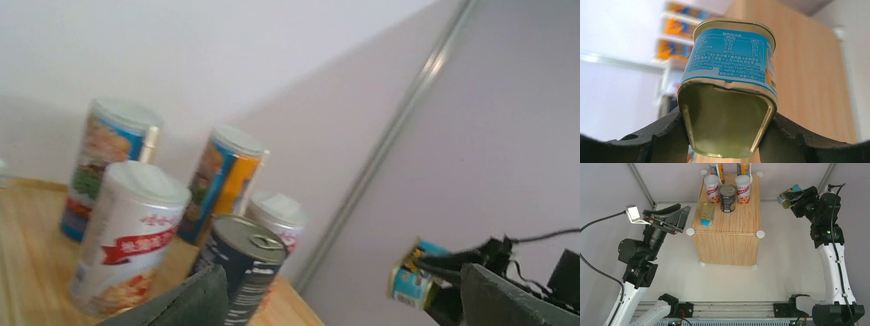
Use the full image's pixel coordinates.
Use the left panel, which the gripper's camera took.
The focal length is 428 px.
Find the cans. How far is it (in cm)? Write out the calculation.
Position in the image: (126, 237)
Edges: (95, 314), (155, 166)
Size in the image = sqrt((155 - 95)**2 + (314 - 166)**2) = 160 px
Real size ~ 13.3 cm
Depth = focal length * real size / size in the image = 428 * 13.3 / 160 = 35.6 cm
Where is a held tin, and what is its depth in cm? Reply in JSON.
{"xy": [415, 276], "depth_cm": 54.0}
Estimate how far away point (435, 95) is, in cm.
98.6
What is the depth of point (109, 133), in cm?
39.4
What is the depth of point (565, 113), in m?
0.82
